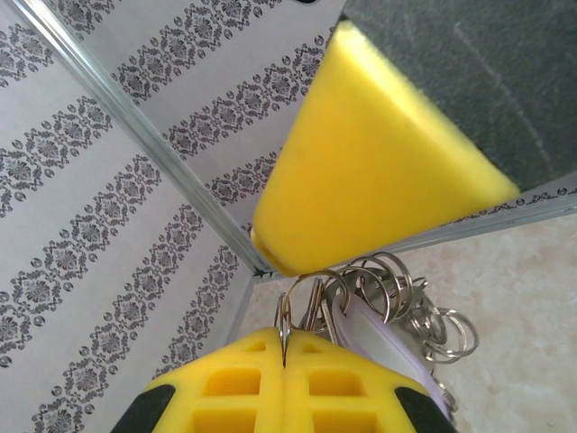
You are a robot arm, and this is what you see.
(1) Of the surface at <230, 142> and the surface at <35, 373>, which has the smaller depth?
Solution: the surface at <35, 373>
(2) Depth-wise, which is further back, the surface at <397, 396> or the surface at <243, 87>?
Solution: the surface at <243, 87>
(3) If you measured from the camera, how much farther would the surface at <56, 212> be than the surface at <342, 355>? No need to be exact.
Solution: 47 centimetres
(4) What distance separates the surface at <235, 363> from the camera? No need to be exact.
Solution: 7 centimetres
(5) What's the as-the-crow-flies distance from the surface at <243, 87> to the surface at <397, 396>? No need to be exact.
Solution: 60 centimetres
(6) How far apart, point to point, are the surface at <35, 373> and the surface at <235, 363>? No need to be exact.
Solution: 54 centimetres
